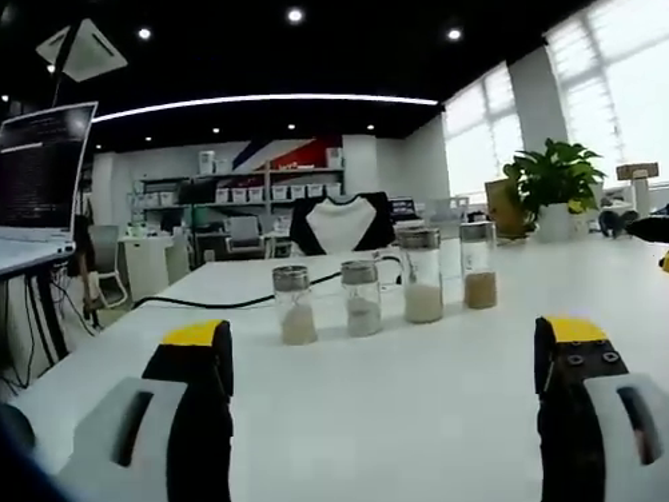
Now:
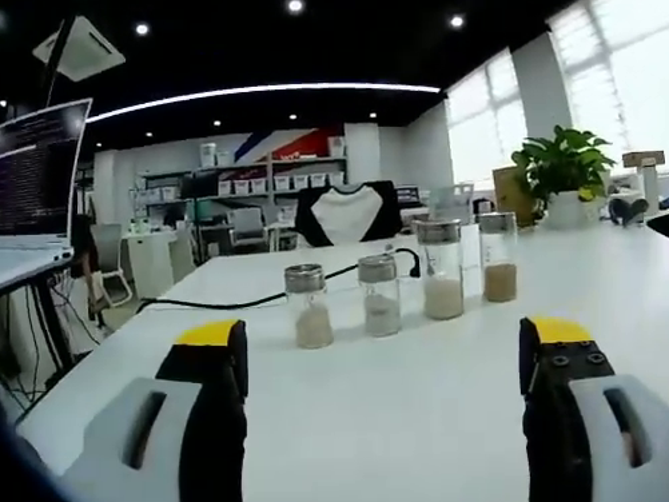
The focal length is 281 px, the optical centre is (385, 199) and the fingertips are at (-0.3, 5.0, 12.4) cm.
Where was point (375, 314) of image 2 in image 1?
[356, 315]
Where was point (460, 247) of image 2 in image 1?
[440, 255]
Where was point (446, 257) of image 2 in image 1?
[428, 264]
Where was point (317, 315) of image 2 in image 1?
[302, 315]
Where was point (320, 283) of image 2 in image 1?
[305, 283]
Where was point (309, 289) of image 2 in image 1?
[294, 288]
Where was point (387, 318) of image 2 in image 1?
[368, 319]
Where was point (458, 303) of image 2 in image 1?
[438, 308]
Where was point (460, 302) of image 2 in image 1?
[439, 307]
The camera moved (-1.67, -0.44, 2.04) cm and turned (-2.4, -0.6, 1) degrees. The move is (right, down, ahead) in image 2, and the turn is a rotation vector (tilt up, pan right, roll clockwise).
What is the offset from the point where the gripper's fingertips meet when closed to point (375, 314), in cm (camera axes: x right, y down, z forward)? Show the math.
In image 1: (356, 315)
Lens distortion: too large to triangulate
Estimated depth ≈ 29.5 cm
Right of the camera ≈ -1.1 cm
Down from the camera ≈ 12.8 cm
Offset = (right, down, depth) − fingertips = (-1.1, 12.8, 29.5) − (-0.3, 5.0, 12.4) = (-0.8, 7.8, 17.1) cm
Would the fingertips close on that exact spot? no
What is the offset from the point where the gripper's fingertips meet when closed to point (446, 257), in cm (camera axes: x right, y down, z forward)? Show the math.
In image 1: (428, 264)
Lens distortion: too large to triangulate
Estimated depth ≈ 32.2 cm
Right of the camera ≈ 7.2 cm
Down from the camera ≈ 6.8 cm
Offset = (right, down, depth) − fingertips = (7.2, 6.8, 32.2) − (-0.3, 5.0, 12.4) = (7.5, 1.8, 19.8) cm
Would the fingertips close on that exact spot? no
